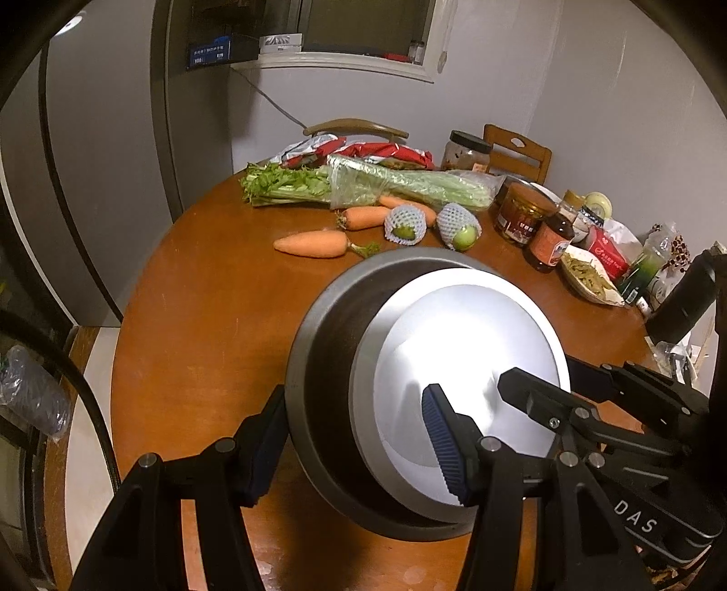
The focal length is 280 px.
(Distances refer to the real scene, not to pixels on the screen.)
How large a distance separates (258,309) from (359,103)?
1.225 meters

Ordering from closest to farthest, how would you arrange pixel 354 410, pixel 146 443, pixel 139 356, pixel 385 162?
pixel 354 410
pixel 146 443
pixel 139 356
pixel 385 162

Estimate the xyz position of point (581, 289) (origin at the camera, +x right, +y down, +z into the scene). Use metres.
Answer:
(0.382, -0.048, 0.371)

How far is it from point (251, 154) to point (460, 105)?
1.067 meters

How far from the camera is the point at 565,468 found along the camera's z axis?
0.057 metres

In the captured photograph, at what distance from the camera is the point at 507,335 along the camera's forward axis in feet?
0.445

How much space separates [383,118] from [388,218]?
1.083 meters

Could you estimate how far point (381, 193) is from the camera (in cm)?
37.9

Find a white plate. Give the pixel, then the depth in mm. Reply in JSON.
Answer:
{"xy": [468, 363], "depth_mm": 148}

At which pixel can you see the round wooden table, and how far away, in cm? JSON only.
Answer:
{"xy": [205, 346], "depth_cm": 23.3}

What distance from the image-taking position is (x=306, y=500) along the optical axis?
0.548 feet

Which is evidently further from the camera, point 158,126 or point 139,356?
point 158,126

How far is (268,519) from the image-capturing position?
15.2 centimetres

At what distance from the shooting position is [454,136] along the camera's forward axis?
44.7 centimetres

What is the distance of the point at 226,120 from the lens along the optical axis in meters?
0.908

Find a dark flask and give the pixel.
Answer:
(685, 299)

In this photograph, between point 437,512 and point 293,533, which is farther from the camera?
point 293,533

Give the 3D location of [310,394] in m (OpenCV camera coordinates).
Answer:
(-0.021, 0.032, 0.110)

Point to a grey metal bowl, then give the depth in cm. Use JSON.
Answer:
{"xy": [327, 363], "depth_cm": 11.9}

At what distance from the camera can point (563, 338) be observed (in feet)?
1.026

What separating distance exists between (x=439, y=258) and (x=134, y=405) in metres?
0.270
